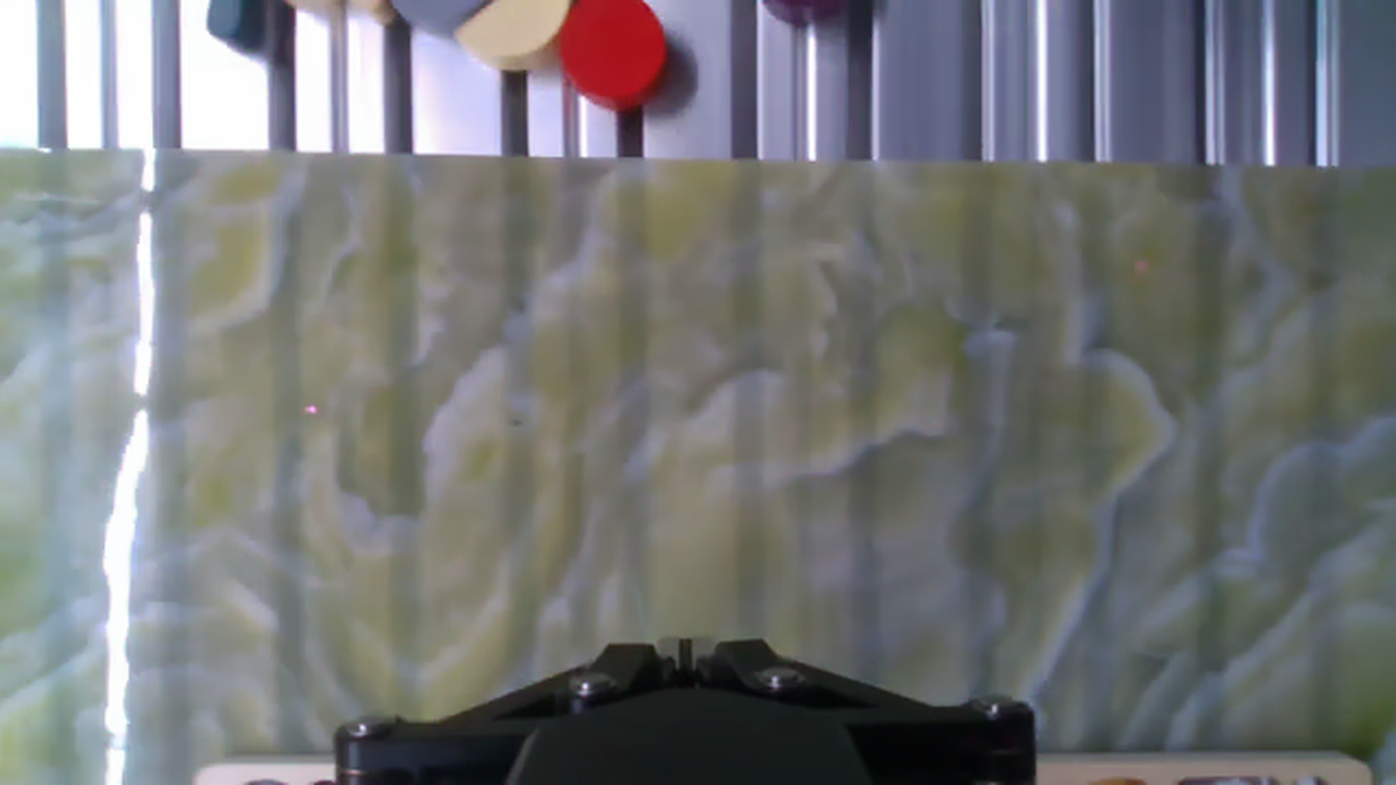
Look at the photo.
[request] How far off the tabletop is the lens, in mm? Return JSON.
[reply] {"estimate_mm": 344}
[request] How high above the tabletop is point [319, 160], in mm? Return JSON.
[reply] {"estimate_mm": 0}
